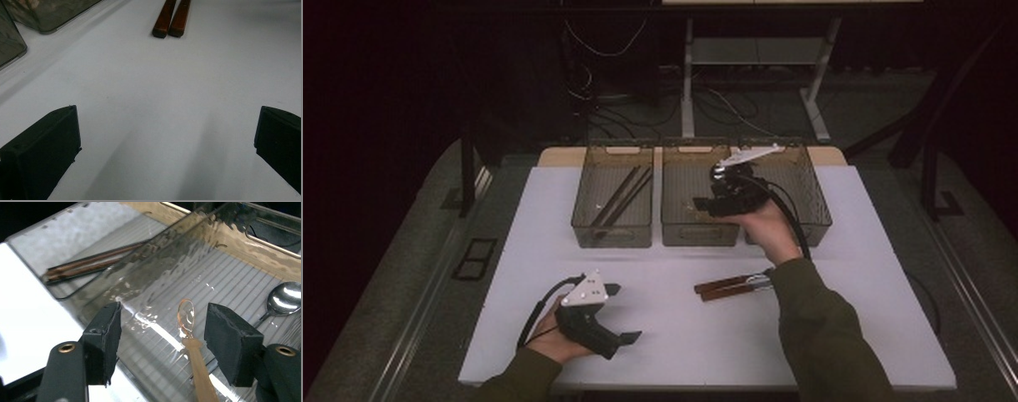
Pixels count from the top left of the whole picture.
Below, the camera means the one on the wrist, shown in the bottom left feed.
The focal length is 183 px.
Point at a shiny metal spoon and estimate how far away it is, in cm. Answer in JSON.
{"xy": [283, 299], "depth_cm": 21.6}
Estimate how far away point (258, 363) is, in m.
0.07
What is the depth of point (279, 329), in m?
0.21
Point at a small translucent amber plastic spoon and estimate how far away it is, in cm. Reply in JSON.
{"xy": [192, 355], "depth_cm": 19.9}
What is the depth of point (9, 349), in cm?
23.5
